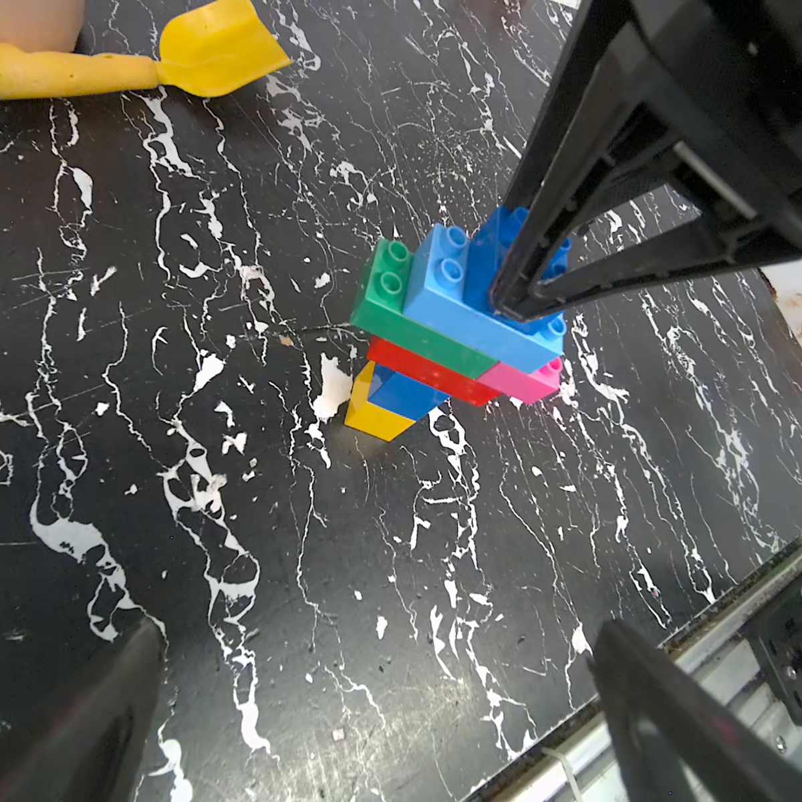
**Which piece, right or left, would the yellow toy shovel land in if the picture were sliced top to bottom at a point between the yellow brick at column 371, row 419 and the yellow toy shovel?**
Left.

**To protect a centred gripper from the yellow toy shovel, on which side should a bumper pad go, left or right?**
Left.

